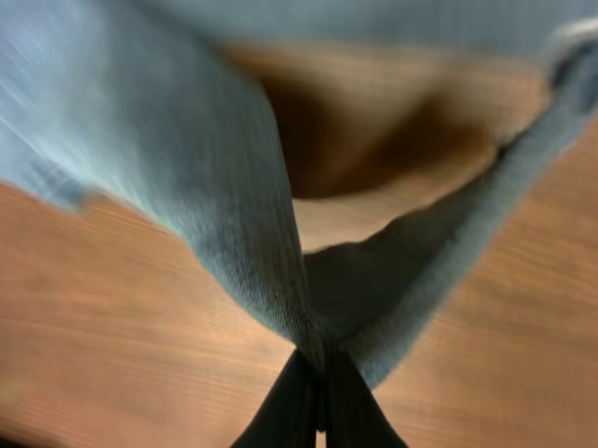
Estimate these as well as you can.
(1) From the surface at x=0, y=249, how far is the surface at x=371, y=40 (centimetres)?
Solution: 31.8 centimetres
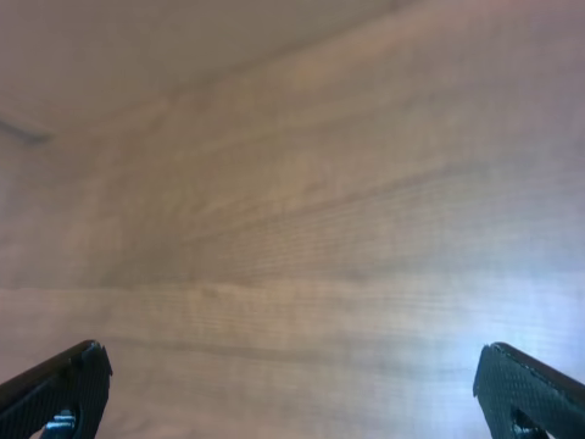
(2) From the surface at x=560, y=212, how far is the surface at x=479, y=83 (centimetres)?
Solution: 16.9 centimetres
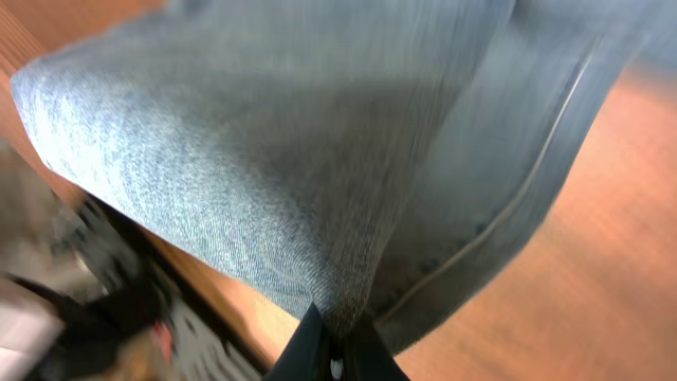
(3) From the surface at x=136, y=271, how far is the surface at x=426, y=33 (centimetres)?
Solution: 35.6 centimetres
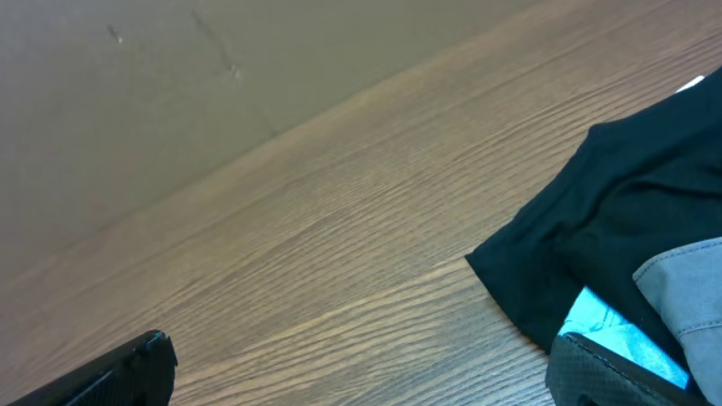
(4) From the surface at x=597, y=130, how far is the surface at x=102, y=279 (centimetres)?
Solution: 60.2 centimetres
